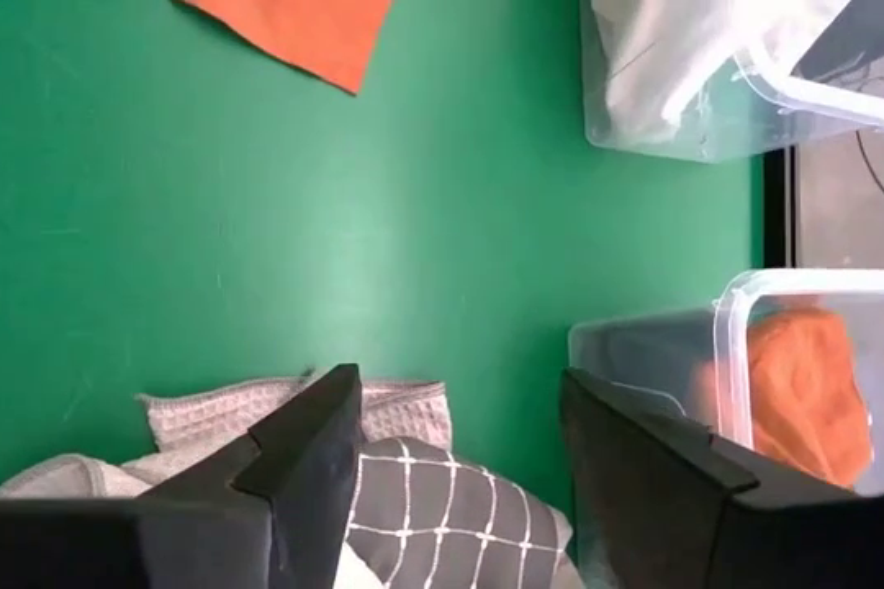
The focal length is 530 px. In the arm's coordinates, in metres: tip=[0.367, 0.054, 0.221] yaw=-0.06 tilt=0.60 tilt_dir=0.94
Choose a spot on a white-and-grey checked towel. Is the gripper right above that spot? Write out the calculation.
White-and-grey checked towel: at (447, 508)
Going straight down, the gripper lands at: (299, 373)
Error right in the image: about 0.071 m
Error up in the image: about -0.070 m
Image right, in the arm's axes = (cos(yaw), sin(yaw)) = (cos(-0.06), sin(-0.06)) = (0.998, -0.060)
Image up, in the arm's axes = (-sin(yaw), cos(yaw)) = (0.060, 0.998)
Move = error right * image right + error up * image up = 0.071 * (0.998, -0.060) + (-0.070) * (0.060, 0.998) = (0.067, -0.074) m
New position = tip + move = (0.367, 0.054) + (0.067, -0.074) = (0.434, -0.020) m
Distance to move = sqrt(0.067^2 + (-0.074)^2) = 0.100 m
Lined up (within 0.02 m)? 0.100 >= 0.02, so no
